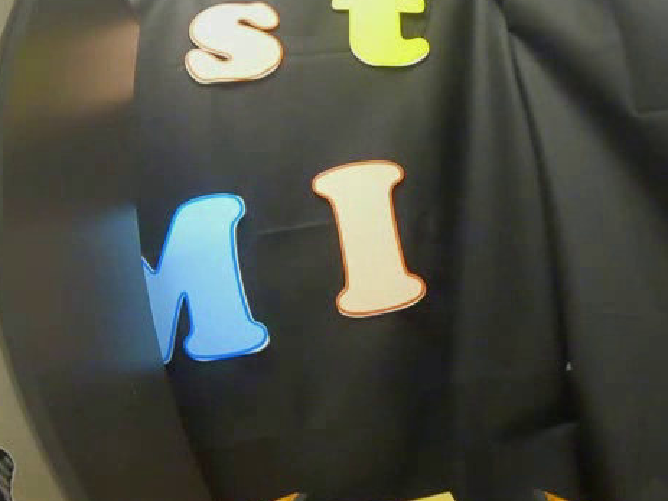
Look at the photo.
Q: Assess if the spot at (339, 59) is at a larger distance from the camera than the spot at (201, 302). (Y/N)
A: Y
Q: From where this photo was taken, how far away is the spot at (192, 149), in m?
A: The camera is separated from the spot at (192, 149) by 0.804 m.
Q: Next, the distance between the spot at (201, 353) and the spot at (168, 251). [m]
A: The straight-line distance between the spot at (201, 353) and the spot at (168, 251) is 0.200 m.
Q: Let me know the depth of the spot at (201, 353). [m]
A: From the lens, the spot at (201, 353) is about 0.753 m away.
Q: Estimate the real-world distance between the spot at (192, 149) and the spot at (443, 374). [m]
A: The 3D distance between the spot at (192, 149) and the spot at (443, 374) comes to 0.665 m.
